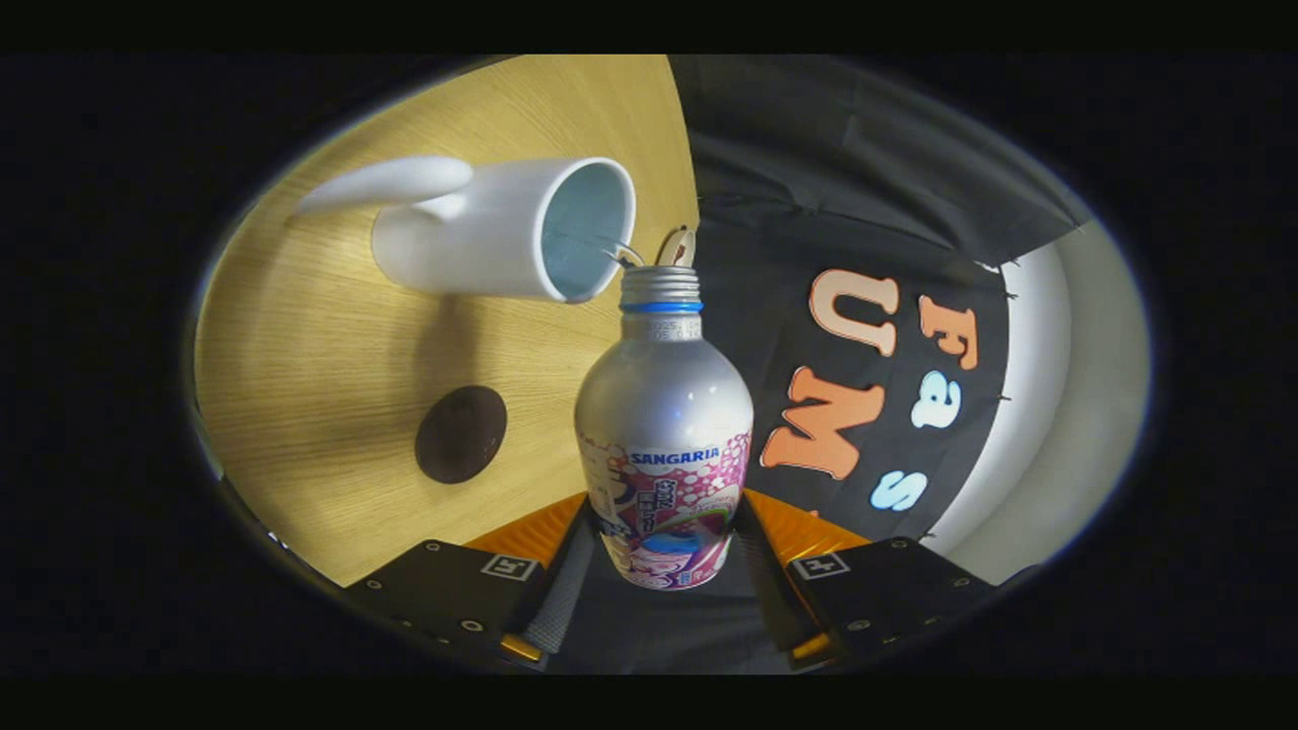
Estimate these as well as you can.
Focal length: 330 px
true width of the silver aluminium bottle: 6.2 centimeters
